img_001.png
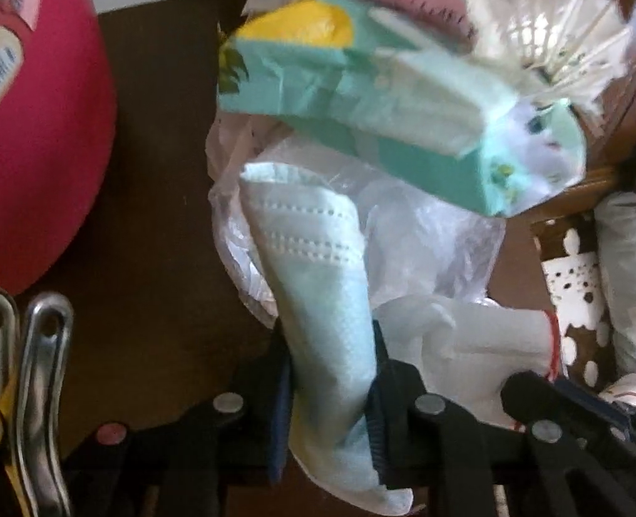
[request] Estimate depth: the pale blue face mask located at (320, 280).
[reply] 89 millimetres.
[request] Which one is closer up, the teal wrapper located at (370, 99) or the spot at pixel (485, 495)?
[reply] The spot at pixel (485, 495).
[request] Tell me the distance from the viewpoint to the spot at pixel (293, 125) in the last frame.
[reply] 141 millimetres.
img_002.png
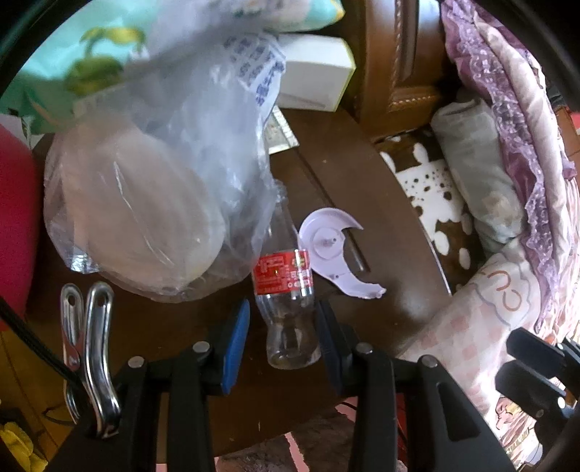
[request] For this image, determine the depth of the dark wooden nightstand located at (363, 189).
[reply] 144 millimetres.
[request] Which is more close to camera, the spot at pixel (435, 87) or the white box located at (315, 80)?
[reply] The white box located at (315, 80).
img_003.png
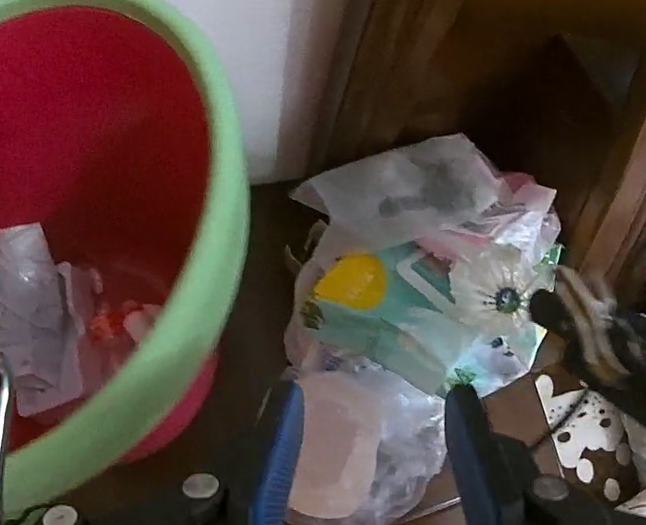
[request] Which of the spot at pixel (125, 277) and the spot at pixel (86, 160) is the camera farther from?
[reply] The spot at pixel (125, 277).
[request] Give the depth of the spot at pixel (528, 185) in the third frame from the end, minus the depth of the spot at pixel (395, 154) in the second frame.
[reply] -88 millimetres.
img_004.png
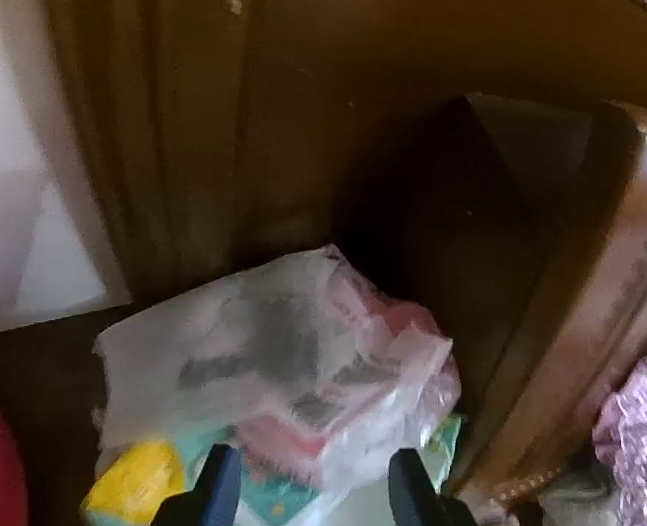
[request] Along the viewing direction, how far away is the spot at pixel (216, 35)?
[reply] 126 millimetres.
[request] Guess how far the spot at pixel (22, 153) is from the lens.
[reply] 172 millimetres.
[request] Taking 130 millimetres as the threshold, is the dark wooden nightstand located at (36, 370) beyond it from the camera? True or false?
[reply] True.
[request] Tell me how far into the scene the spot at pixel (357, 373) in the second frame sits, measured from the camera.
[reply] 68 millimetres.
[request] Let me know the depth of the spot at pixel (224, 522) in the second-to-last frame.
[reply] 77 millimetres.
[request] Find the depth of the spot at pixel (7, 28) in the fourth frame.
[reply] 120 millimetres.
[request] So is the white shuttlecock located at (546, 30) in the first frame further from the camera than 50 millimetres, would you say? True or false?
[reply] True.
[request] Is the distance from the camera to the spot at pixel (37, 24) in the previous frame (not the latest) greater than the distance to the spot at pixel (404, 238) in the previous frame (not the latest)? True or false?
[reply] False.
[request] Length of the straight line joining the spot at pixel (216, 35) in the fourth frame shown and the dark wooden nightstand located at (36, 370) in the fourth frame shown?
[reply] 285 millimetres.
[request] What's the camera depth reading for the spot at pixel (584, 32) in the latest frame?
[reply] 162 millimetres.
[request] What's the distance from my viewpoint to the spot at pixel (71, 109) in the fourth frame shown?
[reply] 124 millimetres.
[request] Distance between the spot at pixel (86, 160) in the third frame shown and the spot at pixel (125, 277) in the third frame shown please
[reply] 106 millimetres.
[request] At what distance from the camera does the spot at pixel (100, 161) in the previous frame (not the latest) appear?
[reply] 287 millimetres.
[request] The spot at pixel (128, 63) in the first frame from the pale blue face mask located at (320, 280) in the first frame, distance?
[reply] 235 millimetres.
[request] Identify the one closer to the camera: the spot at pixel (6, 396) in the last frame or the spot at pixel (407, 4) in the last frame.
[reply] The spot at pixel (407, 4) in the last frame.
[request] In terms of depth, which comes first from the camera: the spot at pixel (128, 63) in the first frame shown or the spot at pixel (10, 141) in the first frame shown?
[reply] The spot at pixel (10, 141) in the first frame shown.
